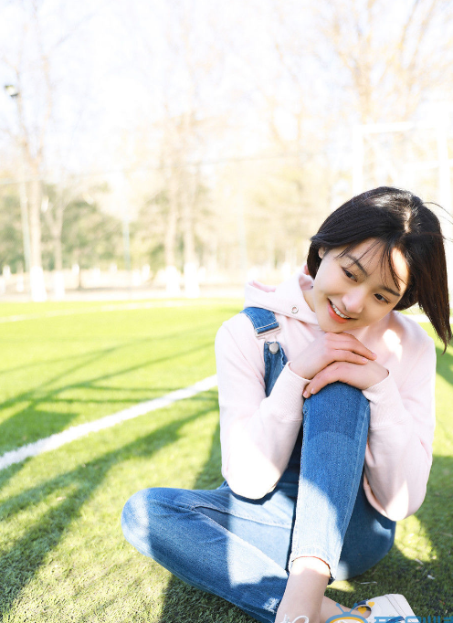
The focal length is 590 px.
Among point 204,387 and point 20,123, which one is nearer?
point 204,387

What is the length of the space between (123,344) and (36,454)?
15.2 ft

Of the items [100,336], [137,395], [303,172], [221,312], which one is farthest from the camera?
[303,172]

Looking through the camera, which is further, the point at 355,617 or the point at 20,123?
the point at 20,123

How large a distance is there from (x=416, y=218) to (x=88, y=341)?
7.20m

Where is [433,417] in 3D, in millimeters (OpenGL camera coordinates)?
(568, -290, -1625)

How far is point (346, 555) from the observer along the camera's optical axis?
1.64 meters

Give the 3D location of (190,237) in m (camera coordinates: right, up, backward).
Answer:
(-1.64, 3.33, -26.72)

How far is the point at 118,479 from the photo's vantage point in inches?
107

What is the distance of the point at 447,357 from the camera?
6222 millimetres

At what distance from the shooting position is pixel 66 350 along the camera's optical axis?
286 inches

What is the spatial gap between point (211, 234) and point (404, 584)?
40.7m

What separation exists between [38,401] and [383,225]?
3546 millimetres

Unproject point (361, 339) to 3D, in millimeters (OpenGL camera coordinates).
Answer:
(376, -78, -1651)

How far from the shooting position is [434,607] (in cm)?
168

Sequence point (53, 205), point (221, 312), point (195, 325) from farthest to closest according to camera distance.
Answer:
point (53, 205) > point (221, 312) > point (195, 325)

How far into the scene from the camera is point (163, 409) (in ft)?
13.5

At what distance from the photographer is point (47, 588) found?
5.70 ft

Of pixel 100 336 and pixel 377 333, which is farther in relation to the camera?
pixel 100 336

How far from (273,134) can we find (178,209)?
875cm

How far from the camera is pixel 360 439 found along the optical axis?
1.38 metres

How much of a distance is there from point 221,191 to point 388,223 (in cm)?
3621

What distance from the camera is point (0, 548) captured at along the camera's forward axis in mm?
1997
